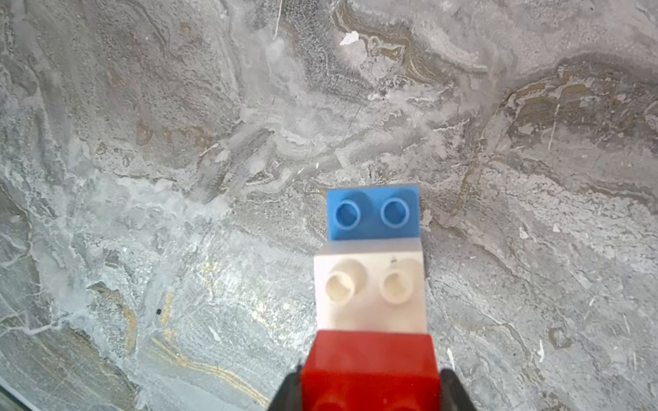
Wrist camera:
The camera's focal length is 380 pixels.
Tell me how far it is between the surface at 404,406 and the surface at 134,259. 0.257 metres
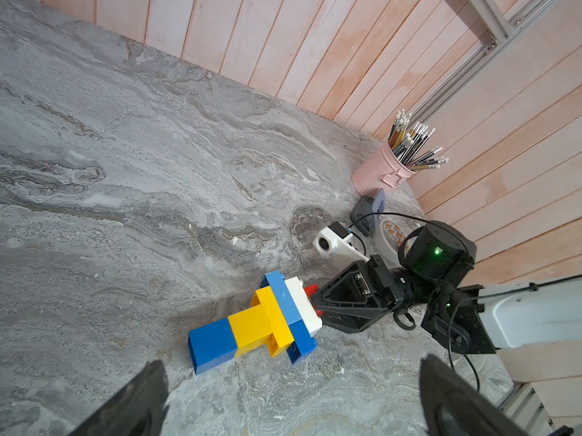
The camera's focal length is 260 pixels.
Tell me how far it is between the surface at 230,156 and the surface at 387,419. 0.435 metres
